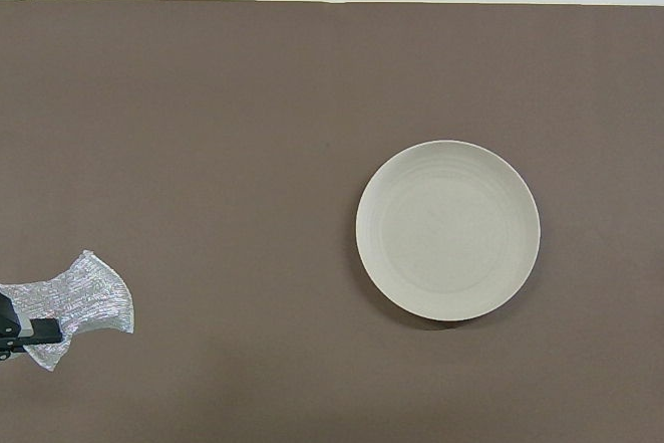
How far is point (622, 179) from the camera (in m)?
0.877
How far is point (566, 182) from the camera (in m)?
0.876
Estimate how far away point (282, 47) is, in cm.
89.1
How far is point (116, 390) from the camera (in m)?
0.847
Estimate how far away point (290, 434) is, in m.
0.843
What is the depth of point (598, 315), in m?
0.853
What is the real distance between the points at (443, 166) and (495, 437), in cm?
33.7
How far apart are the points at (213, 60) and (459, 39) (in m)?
0.316
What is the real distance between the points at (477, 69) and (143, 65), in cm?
42.5
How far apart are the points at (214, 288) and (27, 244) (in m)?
0.235
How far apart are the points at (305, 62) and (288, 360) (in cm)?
37.7
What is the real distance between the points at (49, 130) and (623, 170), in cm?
72.4
